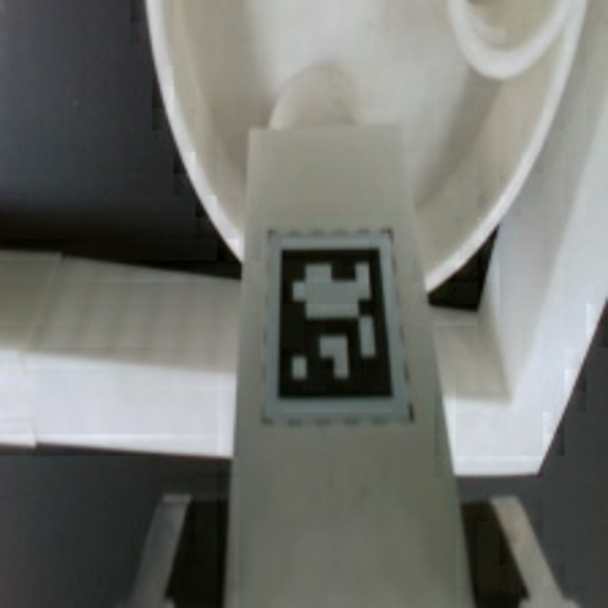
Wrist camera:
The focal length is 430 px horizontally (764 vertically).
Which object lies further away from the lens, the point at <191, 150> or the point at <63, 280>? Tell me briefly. the point at <63, 280>
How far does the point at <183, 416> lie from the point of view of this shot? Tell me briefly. About 13.3cm from the camera.
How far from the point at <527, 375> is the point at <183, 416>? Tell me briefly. Close to 11.1cm.
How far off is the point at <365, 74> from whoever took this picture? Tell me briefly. Its depth is about 12.7cm.
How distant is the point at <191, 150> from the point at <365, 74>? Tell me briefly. About 5.3cm apart.
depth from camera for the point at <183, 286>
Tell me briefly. 14.5cm from the camera.
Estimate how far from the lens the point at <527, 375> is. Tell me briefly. Its depth is about 14.0cm.
